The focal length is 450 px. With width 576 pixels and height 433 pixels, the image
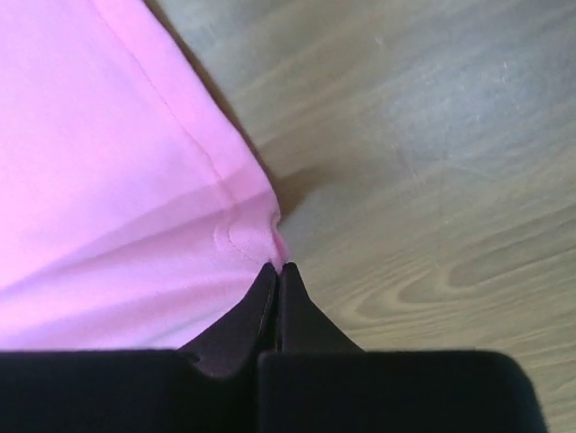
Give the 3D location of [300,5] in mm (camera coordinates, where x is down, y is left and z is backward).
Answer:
(-72, -4, -151)

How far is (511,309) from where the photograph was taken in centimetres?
20.2

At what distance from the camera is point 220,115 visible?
0.557 ft

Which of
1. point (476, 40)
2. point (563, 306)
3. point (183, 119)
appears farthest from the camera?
point (563, 306)

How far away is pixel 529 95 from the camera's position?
0.520 ft

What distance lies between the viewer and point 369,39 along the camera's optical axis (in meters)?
0.15

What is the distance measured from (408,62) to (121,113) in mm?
109

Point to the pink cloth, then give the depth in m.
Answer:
[80, 167], 0.183 m

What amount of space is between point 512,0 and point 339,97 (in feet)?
0.21

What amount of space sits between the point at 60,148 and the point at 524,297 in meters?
0.21

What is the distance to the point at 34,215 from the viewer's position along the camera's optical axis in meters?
0.20

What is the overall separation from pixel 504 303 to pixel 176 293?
0.15 m

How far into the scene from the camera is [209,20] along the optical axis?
155mm

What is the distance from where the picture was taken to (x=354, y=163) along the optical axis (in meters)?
0.17

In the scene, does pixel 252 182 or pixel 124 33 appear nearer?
pixel 124 33

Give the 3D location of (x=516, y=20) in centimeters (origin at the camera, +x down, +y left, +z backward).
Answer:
(-6.6, -7.7, -14.8)

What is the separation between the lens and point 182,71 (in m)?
0.16
